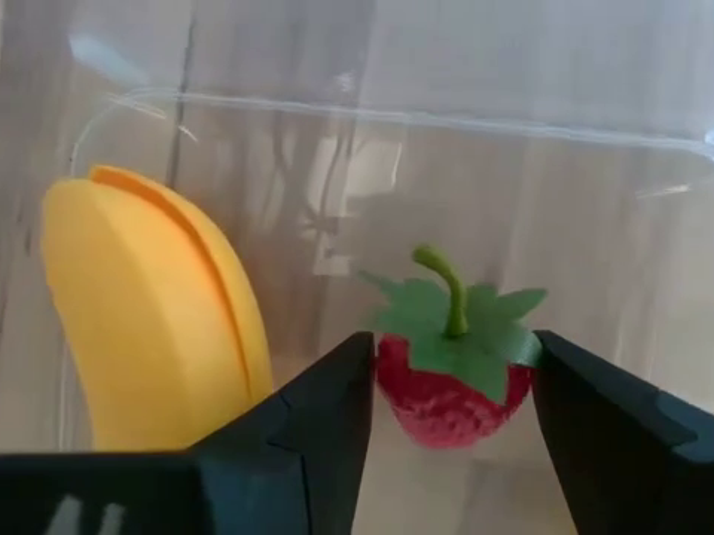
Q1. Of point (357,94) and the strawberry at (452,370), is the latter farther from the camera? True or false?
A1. False.

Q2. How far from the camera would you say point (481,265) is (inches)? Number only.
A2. 5.0

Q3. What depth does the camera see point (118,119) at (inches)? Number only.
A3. 5.1

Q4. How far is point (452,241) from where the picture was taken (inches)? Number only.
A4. 5.0

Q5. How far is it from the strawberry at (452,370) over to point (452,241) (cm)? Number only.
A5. 4.6

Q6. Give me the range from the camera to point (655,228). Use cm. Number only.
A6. 12.4

